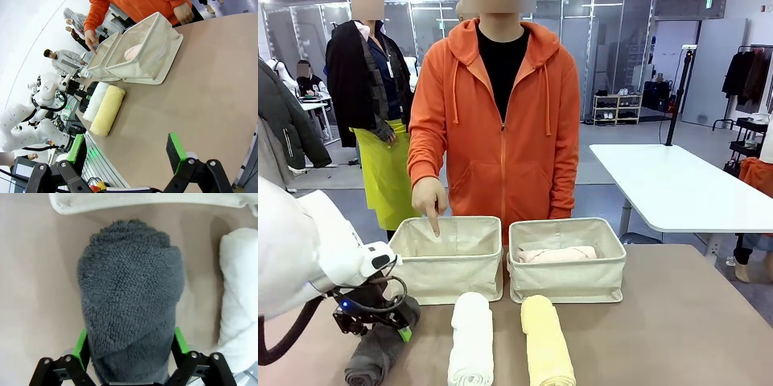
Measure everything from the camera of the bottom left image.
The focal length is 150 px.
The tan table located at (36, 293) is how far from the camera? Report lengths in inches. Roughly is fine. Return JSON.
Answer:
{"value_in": 5}
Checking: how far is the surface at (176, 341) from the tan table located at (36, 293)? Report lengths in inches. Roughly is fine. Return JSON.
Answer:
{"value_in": 6}
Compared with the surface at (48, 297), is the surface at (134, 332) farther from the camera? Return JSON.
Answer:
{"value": false}
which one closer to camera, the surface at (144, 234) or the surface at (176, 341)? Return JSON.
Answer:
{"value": "surface at (144, 234)"}
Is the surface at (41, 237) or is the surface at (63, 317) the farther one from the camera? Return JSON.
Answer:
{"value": "surface at (63, 317)"}
